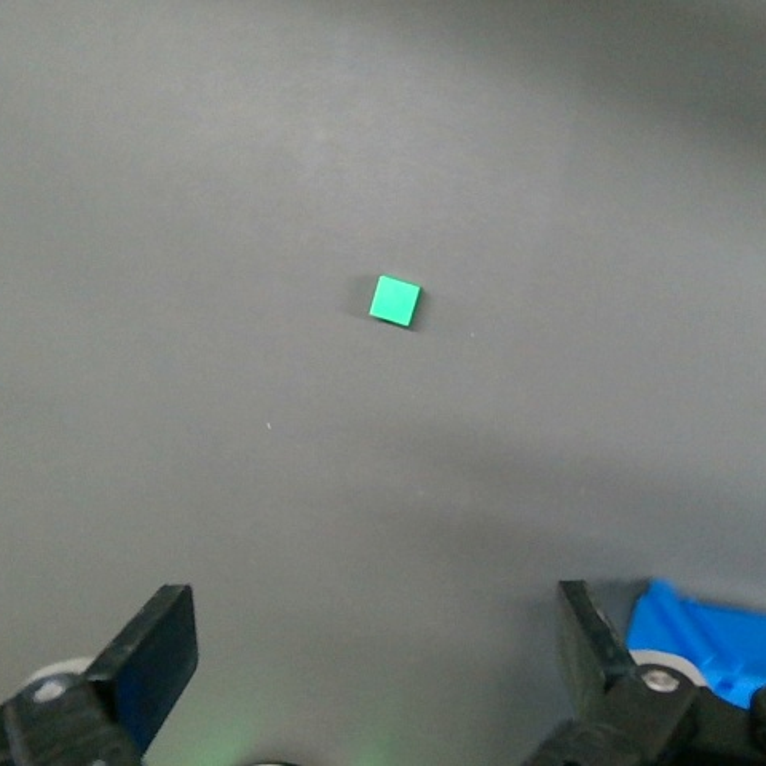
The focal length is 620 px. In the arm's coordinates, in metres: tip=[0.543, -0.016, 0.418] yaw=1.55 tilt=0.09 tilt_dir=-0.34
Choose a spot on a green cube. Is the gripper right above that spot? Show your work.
Green cube: pixel (394, 300)
Spot straight below the gripper: (419, 376)
Offset right in the picture ≈ -0.019 m
Offset up in the picture ≈ 0.072 m
Picture right, in the arm's axes = (cos(yaw), sin(yaw)) = (cos(1.55), sin(1.55)) = (0.021, 1.000)
Picture up, in the arm's axes = (-sin(yaw), cos(yaw)) = (-1.000, 0.021)
Move = offset right * picture right + offset up * picture up = -0.019 * (0.021, 1.000) + 0.072 * (-1.000, 0.021) = (-0.072, -0.017) m
Goal = tip + move = (0.543, -0.016) + (-0.072, -0.017) = (0.471, -0.033) m
Length of the move = sqrt((-0.072)^2 + (-0.017)^2) = 0.074 m
Lined up (within 0.02 m)? 0.074 >= 0.02, so no
